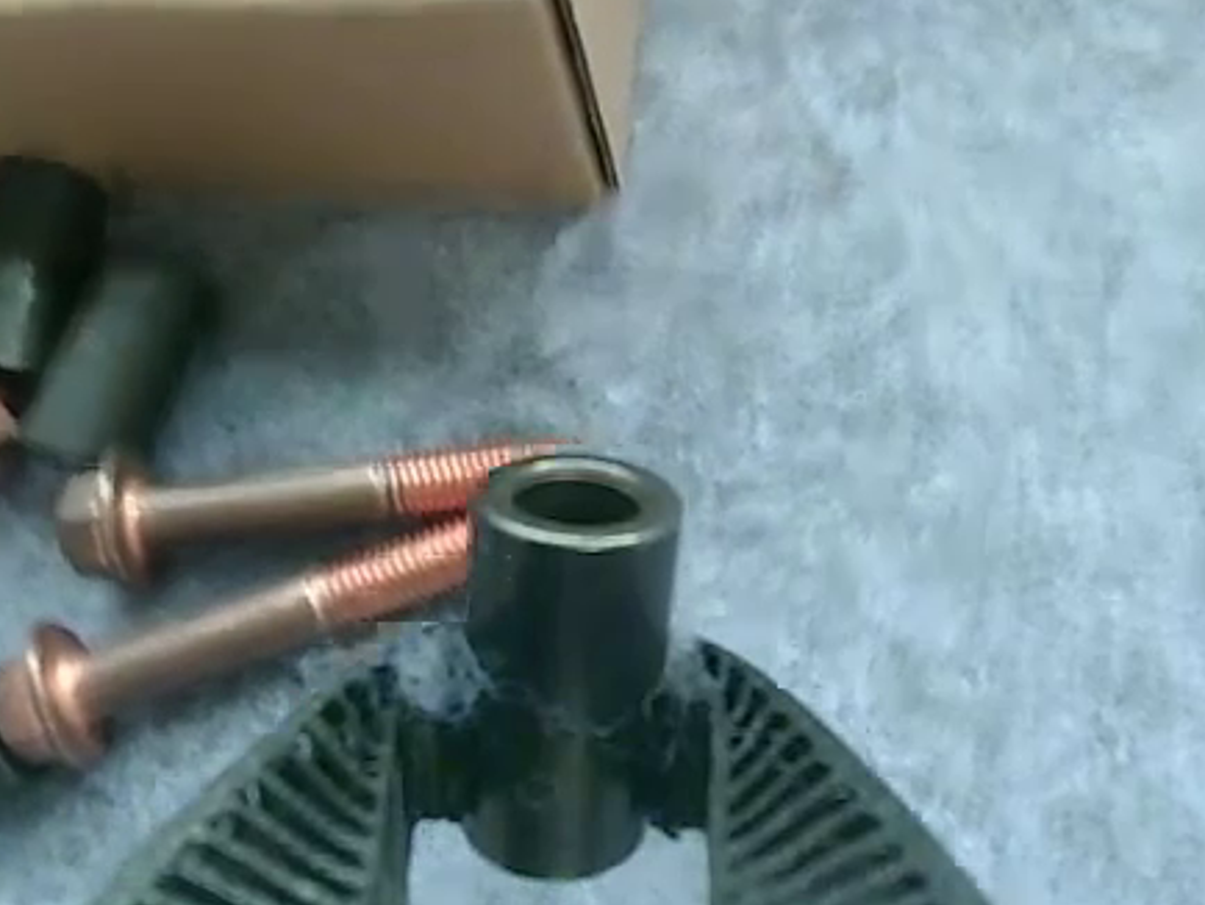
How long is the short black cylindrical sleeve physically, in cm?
That's around 3.8 centimeters.
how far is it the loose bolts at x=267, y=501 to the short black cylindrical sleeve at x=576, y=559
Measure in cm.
Around 9.2 centimeters, point to point.
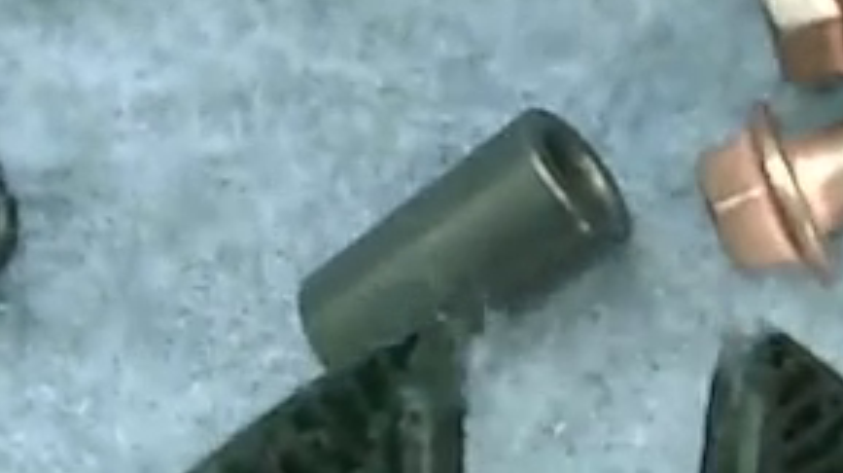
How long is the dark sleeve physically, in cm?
That's around 3.9 centimeters.
